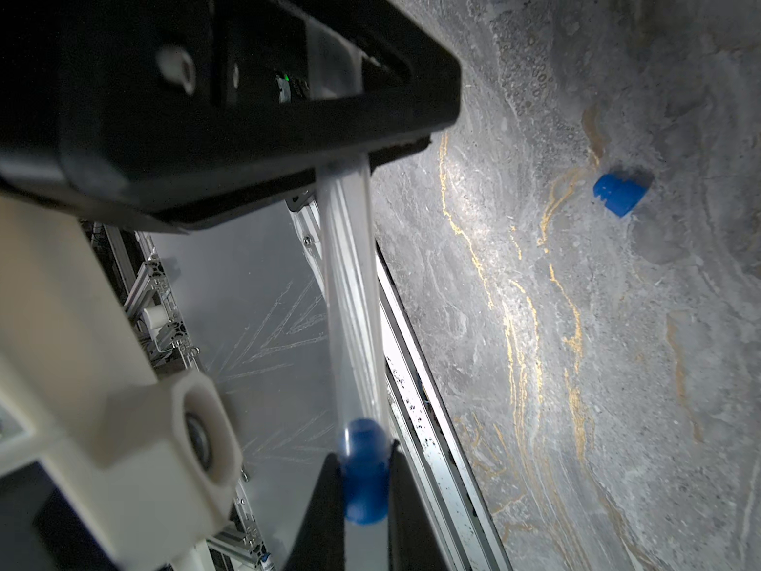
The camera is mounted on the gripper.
The blue stopper at x=622, y=194, left or right of the fingertips, and how much? Reply in plain English.
12.3 cm to the right, more or less.
If the end effector travels 7 cm straight along where it's pointed, does it stop short of the blue stopper at x=622, y=194?
Yes.
In the gripper's own frame, what's the up/down move from the current aim to the blue stopper at x=622, y=194? Reply in plain English.
Estimate: 5.3 cm up.
